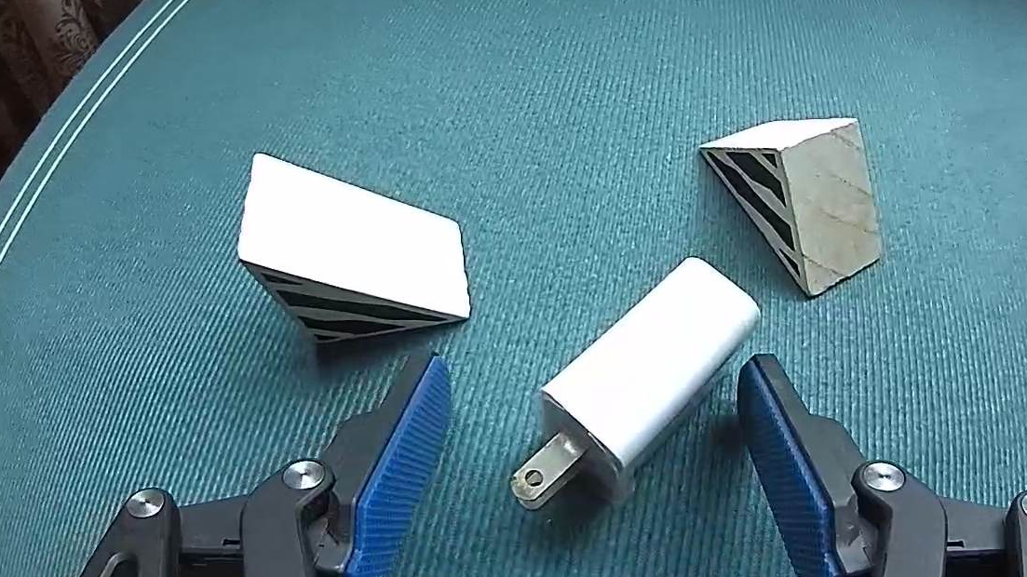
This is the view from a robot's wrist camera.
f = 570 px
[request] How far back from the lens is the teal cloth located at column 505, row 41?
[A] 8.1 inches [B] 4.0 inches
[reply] [A]
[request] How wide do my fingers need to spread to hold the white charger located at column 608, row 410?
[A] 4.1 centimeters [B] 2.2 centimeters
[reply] [B]
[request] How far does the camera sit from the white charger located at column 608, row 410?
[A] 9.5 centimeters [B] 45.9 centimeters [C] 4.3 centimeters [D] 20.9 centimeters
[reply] [A]
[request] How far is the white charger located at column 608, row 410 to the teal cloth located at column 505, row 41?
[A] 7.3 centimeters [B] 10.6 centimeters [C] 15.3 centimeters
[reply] [C]
